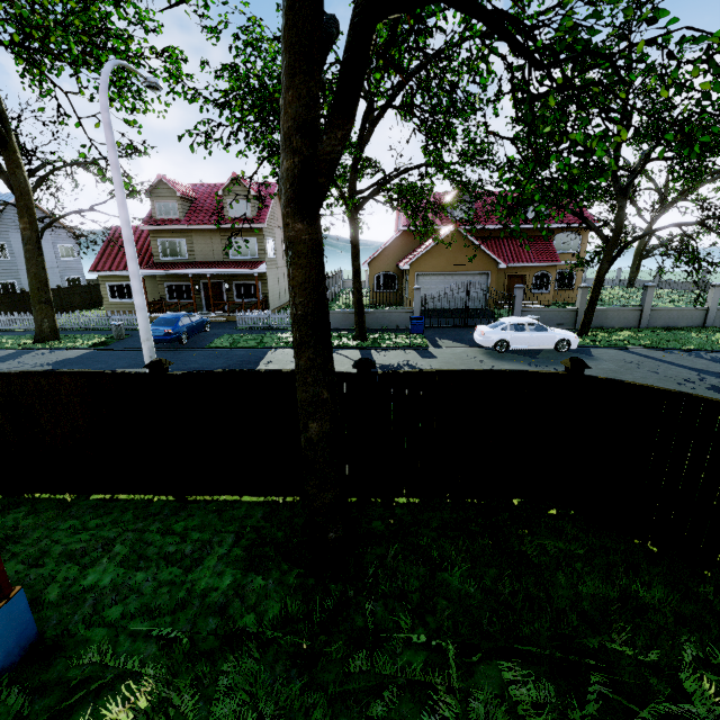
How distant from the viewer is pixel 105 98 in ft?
26.0

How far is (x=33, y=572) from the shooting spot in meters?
5.03

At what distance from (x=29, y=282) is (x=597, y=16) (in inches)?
968

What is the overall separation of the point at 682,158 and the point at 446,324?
40.3 feet

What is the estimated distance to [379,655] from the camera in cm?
390

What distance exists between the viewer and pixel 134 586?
188 inches

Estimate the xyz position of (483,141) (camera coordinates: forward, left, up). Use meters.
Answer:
(19.41, -6.64, 11.80)

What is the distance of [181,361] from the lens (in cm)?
1591

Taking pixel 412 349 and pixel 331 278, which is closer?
pixel 412 349

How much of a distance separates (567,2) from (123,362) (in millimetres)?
17878

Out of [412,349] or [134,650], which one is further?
[412,349]

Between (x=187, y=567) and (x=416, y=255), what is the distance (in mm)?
22602

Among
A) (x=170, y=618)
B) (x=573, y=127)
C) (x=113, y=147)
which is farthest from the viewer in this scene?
(x=113, y=147)

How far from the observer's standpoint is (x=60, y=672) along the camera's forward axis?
3785 millimetres

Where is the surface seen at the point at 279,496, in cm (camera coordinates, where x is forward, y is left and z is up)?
(654, 146, -248)

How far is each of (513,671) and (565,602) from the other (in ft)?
4.21

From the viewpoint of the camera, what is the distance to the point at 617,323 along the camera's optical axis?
2128cm

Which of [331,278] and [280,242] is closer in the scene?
[280,242]

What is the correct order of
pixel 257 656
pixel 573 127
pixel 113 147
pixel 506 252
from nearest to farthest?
pixel 257 656
pixel 573 127
pixel 113 147
pixel 506 252

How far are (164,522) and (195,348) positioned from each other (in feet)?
44.7

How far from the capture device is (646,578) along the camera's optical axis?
4.71 meters

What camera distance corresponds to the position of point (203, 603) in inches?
172

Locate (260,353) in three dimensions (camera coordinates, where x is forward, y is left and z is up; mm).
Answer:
(17016, 4706, 292)
